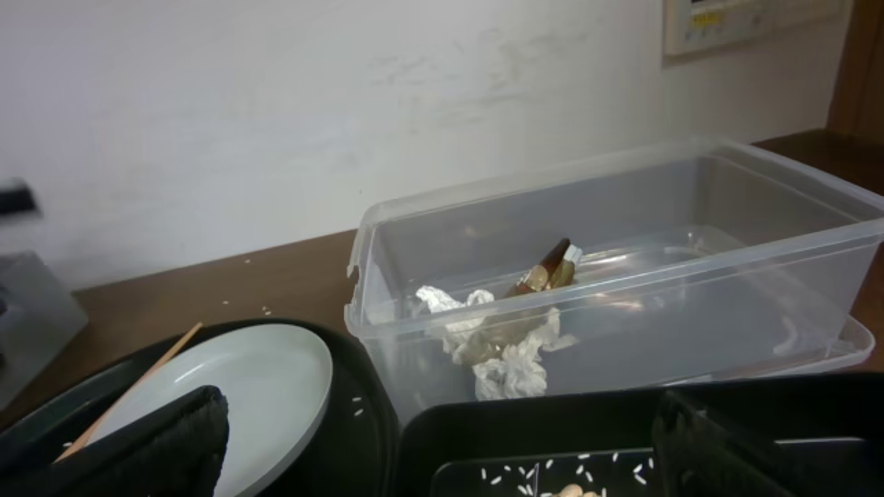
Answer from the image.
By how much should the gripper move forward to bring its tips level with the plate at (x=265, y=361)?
about 24.3 centimeters
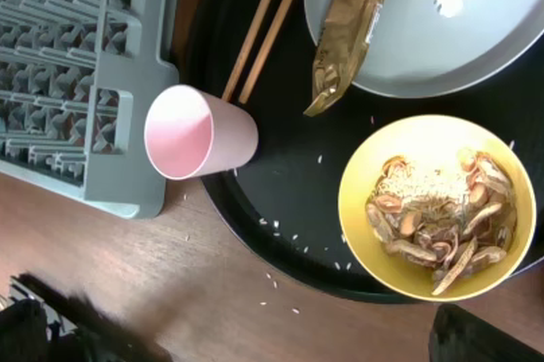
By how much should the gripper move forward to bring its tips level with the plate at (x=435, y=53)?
about 25.3 centimeters
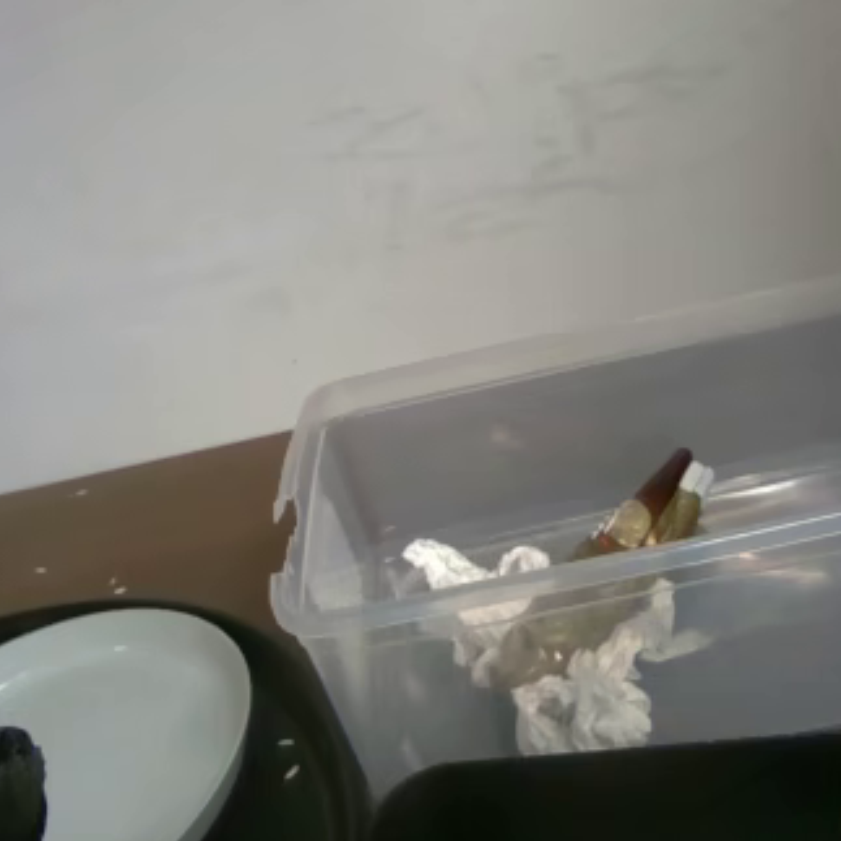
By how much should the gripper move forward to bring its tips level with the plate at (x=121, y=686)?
about 24.2 centimeters
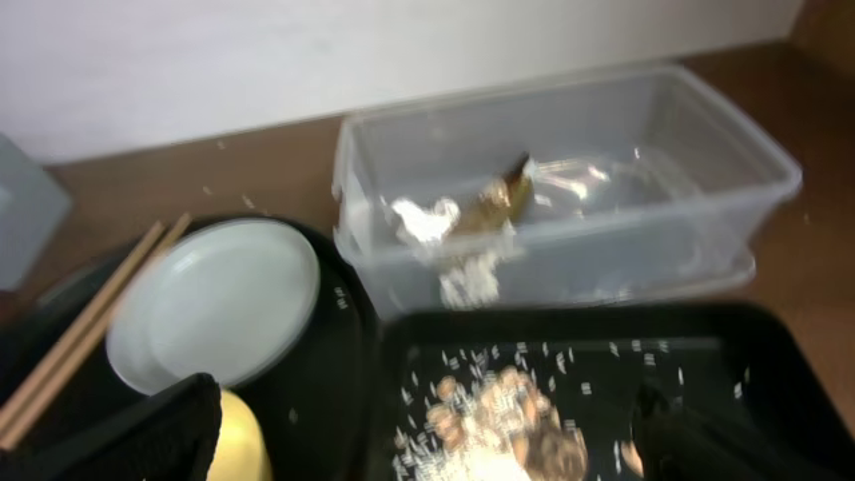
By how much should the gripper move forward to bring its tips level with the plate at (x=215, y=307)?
about 25.7 centimeters
